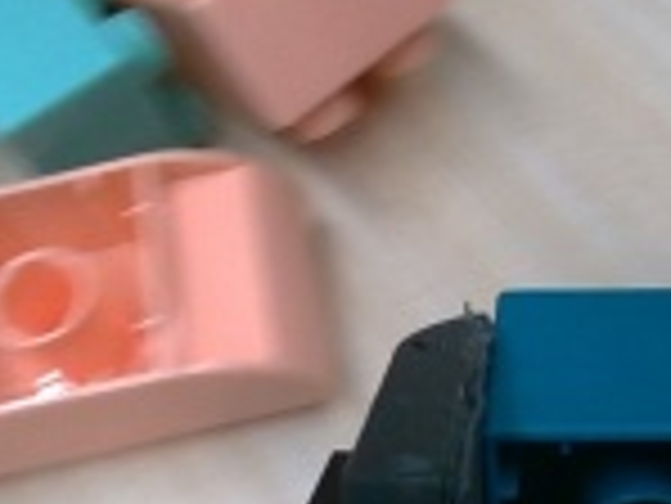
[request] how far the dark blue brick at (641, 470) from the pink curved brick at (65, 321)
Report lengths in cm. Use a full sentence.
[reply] Measured point to point, the dark blue brick at (641, 470) and the pink curved brick at (65, 321) are 8.2 cm apart.
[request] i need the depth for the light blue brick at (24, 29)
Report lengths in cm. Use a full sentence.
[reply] The camera sees the light blue brick at (24, 29) at a depth of 14.0 cm.
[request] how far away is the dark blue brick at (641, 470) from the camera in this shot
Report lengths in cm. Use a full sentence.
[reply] Measured from the camera, the dark blue brick at (641, 470) is 8.3 cm away.
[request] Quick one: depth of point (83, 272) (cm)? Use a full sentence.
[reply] Point (83, 272) lies at roughly 13.3 cm from the camera.
